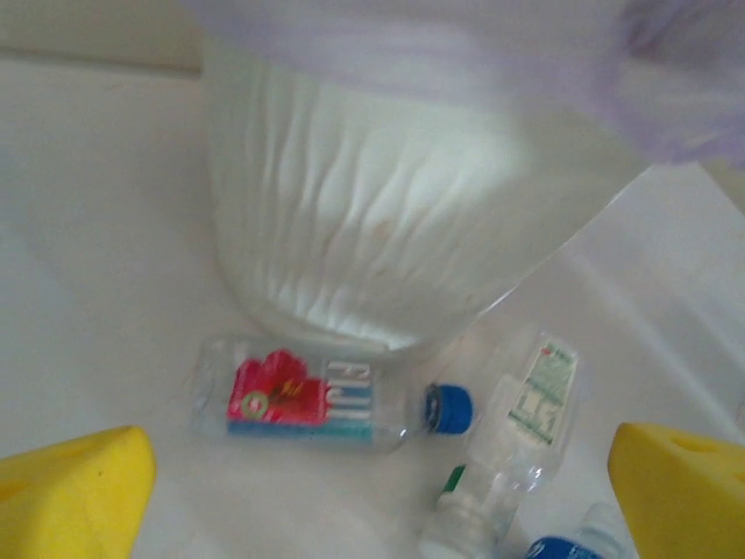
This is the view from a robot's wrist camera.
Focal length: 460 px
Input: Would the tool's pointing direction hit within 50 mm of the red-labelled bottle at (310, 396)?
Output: No
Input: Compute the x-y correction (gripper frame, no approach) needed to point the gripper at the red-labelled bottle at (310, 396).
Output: Shift 3.6 cm left and 8.9 cm down.
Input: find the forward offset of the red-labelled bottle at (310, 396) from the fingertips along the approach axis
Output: 12.1 cm or so.
